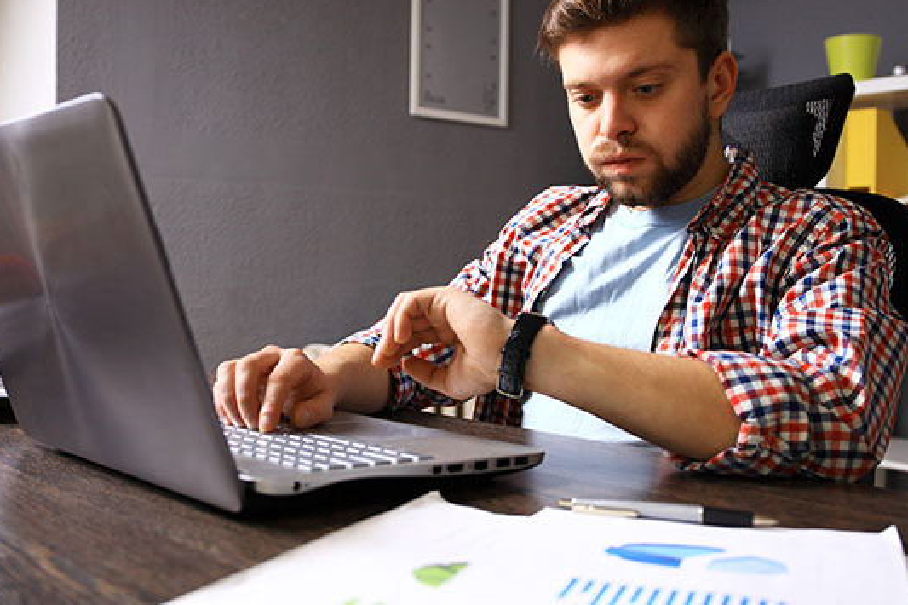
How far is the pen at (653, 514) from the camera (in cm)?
57.6
